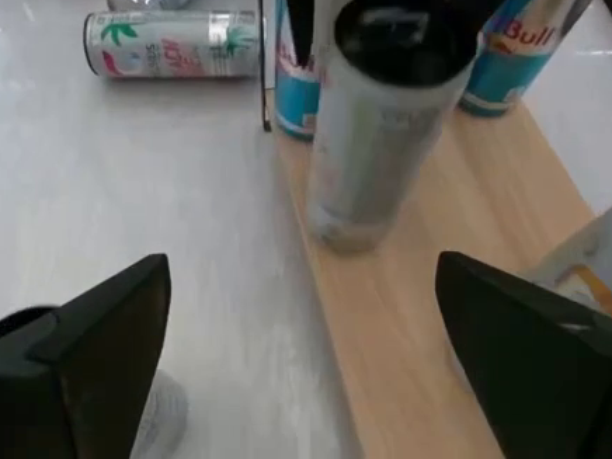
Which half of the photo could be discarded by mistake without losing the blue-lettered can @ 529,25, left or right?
left
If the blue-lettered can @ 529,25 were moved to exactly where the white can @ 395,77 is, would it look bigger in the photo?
yes
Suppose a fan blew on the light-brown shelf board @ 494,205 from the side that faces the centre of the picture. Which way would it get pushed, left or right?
right
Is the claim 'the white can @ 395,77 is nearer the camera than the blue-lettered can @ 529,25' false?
no
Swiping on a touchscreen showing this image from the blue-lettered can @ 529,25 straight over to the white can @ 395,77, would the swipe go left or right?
left
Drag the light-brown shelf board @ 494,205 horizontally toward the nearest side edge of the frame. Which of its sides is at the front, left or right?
right
